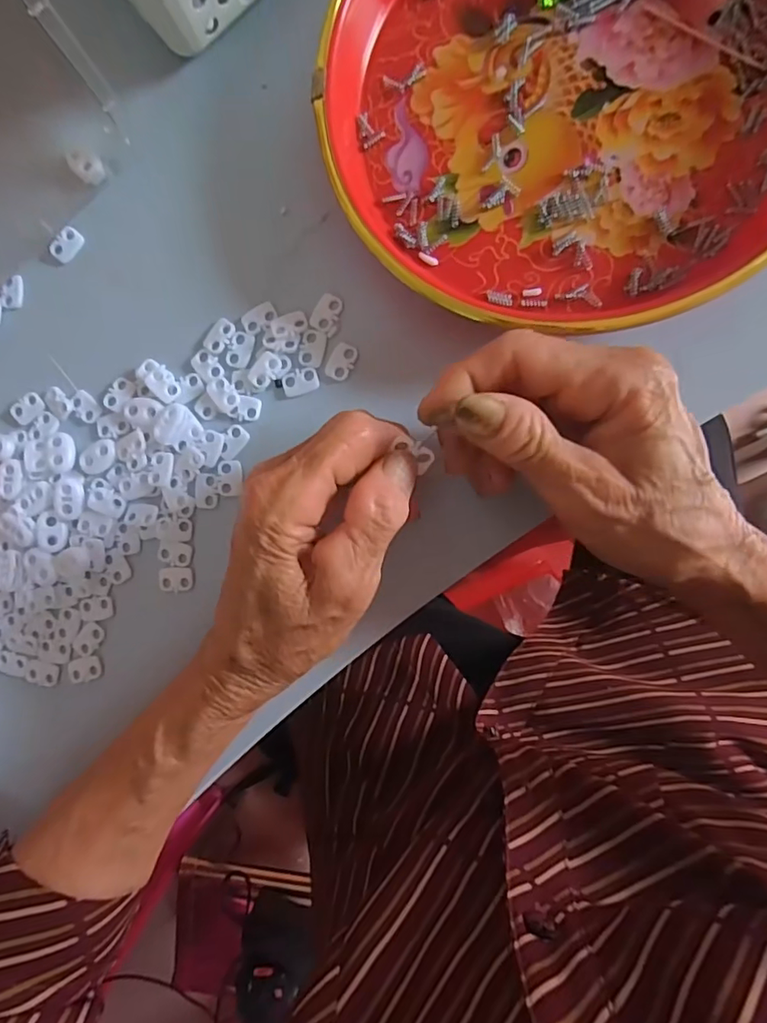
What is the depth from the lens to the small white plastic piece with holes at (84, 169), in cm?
28.1
